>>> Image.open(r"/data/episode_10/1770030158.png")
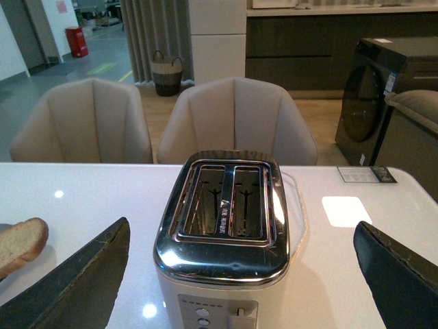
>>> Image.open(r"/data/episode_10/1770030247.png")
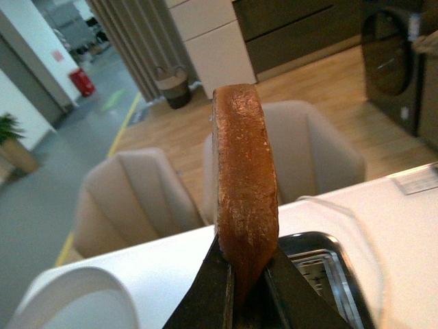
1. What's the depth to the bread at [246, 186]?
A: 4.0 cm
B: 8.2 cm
B: 8.2 cm
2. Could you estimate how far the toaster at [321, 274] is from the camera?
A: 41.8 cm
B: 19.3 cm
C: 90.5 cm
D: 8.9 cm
A: 41.8 cm
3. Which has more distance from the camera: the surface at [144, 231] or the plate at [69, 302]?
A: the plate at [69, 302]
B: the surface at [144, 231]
B: the surface at [144, 231]
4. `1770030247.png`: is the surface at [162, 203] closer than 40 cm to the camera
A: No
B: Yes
A: No
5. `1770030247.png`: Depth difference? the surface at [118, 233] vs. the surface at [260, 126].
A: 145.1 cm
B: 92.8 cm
B: 92.8 cm
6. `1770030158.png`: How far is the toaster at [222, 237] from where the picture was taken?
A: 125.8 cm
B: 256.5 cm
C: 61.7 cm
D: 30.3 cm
D: 30.3 cm
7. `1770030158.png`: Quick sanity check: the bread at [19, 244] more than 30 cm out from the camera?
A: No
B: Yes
B: Yes
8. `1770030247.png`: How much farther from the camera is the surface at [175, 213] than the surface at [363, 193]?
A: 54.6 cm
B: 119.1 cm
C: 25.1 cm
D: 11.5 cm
C: 25.1 cm
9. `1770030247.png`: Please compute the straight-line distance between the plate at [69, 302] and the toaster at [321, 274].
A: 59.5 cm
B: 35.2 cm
B: 35.2 cm
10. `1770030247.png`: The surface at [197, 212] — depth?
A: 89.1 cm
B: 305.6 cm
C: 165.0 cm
A: 89.1 cm
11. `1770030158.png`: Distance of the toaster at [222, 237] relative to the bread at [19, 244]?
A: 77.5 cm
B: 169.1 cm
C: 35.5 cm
C: 35.5 cm
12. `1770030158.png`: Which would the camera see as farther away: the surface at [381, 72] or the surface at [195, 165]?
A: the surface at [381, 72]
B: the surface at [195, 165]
A: the surface at [381, 72]
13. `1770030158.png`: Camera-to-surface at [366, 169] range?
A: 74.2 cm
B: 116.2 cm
A: 74.2 cm
